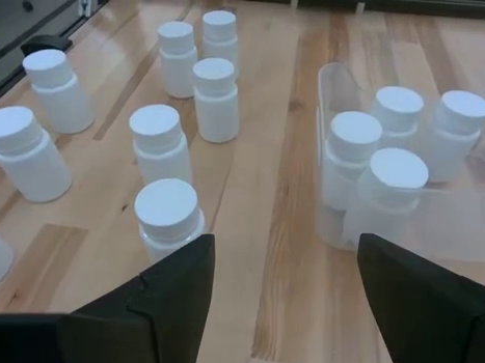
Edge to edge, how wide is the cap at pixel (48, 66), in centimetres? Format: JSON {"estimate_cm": 3.6}
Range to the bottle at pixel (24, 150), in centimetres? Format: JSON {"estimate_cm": 24.2}
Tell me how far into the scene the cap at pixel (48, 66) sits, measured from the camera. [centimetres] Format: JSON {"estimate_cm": 28.8}
